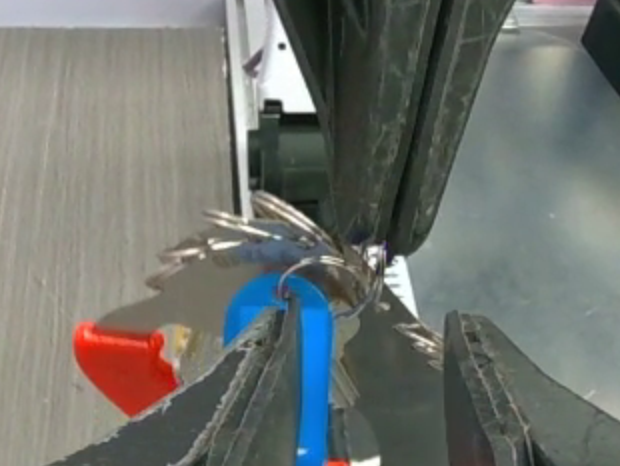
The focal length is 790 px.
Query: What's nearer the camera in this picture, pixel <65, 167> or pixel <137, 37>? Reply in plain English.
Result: Closer: pixel <65, 167>
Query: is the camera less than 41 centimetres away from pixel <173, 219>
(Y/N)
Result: N
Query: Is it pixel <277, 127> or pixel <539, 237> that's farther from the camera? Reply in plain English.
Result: Farther: pixel <539, 237>
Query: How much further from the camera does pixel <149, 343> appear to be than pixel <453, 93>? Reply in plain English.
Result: It's 2.7 centimetres farther away.
